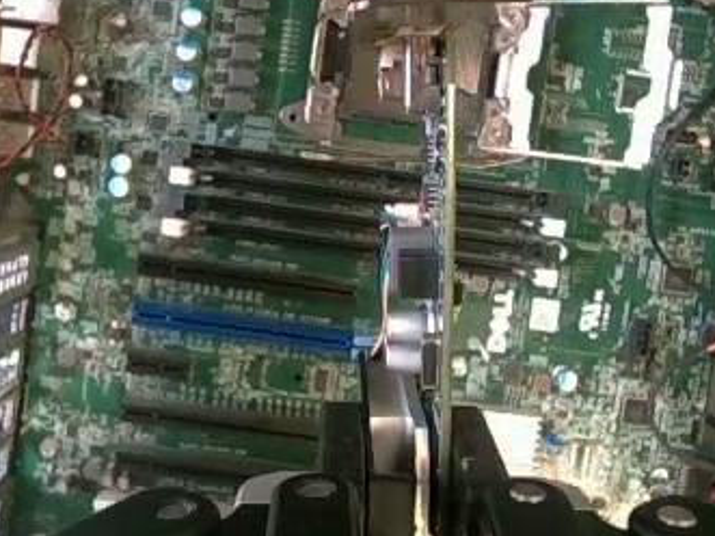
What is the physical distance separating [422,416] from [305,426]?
0.716ft

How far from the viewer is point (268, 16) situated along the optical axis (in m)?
0.34

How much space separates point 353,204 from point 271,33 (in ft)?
0.25

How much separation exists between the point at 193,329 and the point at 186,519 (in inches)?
9.63

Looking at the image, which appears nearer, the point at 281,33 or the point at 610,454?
the point at 281,33

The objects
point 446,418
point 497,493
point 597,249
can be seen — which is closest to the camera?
point 497,493

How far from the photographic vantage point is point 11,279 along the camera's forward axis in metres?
0.32

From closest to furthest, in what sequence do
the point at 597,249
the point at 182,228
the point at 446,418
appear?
the point at 446,418, the point at 182,228, the point at 597,249

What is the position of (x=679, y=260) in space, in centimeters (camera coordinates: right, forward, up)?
(13.2, 35.2, 0.3)

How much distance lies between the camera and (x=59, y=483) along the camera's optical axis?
35.4 cm

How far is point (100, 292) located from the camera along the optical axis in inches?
13.81

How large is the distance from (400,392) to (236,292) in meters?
0.21

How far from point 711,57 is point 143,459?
28.4cm

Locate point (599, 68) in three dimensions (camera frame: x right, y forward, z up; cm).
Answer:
(9.8, 34.1, 8.1)

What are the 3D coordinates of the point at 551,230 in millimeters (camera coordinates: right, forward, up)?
(75, 332, 15)

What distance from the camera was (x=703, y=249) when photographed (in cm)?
35.2

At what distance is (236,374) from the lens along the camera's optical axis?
35.6cm

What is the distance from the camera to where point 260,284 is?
0.34 meters

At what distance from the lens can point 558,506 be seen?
110mm

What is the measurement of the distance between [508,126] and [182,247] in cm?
14.1

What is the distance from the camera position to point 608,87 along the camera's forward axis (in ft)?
1.12

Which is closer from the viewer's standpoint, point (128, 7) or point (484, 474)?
point (484, 474)

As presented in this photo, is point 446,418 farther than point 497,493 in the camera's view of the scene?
Yes
